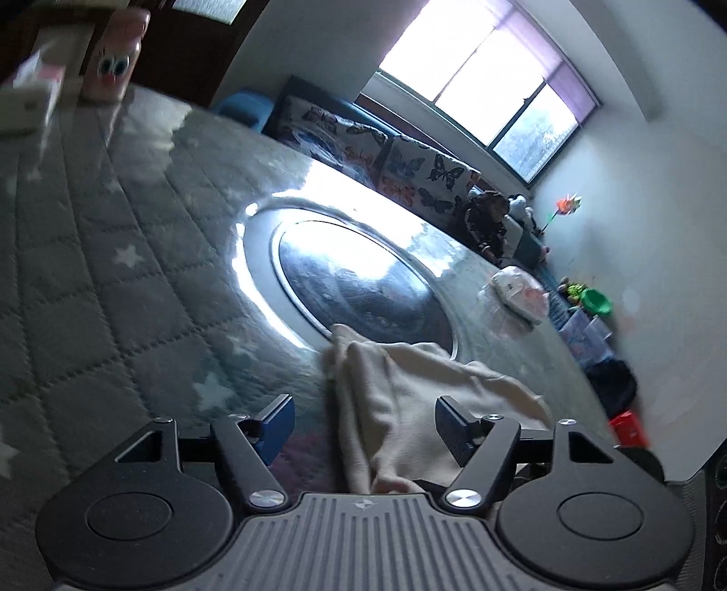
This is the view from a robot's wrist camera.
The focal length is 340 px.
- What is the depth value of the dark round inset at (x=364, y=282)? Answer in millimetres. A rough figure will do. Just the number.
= 365
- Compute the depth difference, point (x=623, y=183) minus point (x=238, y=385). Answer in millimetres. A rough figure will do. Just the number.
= 1901
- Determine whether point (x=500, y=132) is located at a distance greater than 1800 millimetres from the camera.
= Yes
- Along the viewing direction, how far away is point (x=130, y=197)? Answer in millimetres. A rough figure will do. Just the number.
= 227
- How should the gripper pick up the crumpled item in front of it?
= Pinch a raised fold and lift gently
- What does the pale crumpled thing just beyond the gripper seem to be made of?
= Soft fabric
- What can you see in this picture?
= A black gripper, a crumpled pale cloth, a table with a dark round inset and star-patterned covering, butterfly-patterned cushions, a window and assorted small items.
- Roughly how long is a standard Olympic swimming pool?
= An Olympic swimming pool is 50 metres long.
